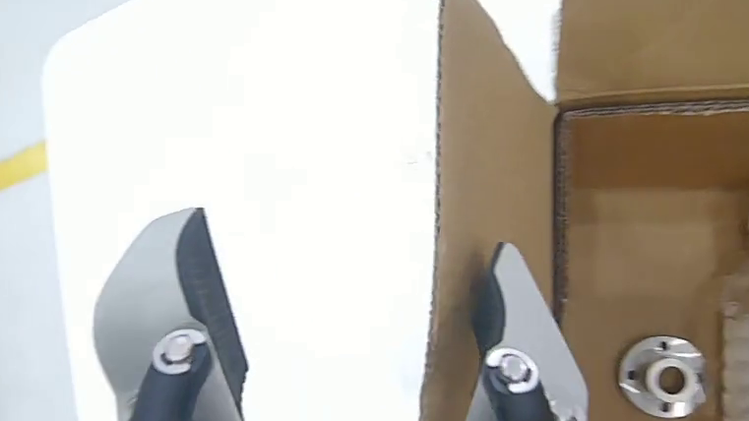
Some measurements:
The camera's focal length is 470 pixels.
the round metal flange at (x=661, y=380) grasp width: 2.1 in.
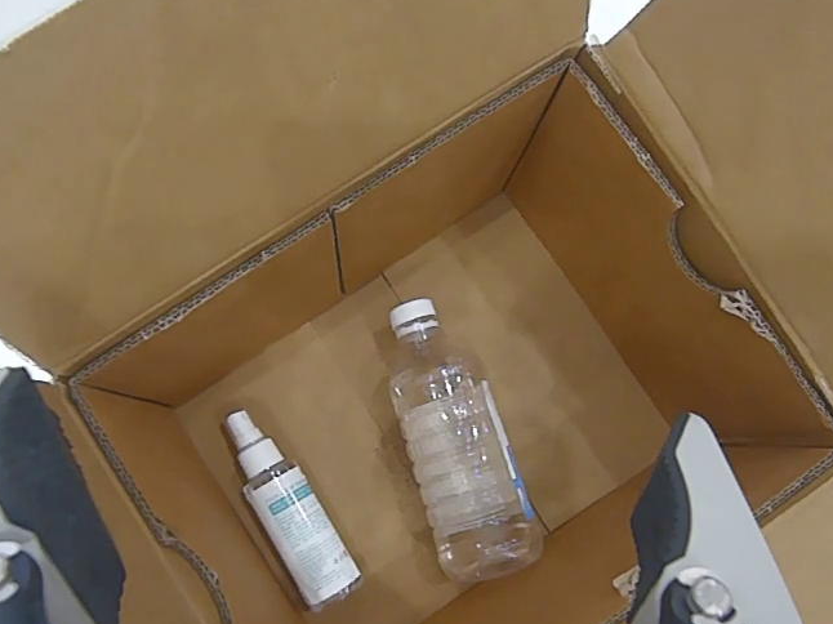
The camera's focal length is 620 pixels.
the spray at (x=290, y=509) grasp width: 1.5 in.
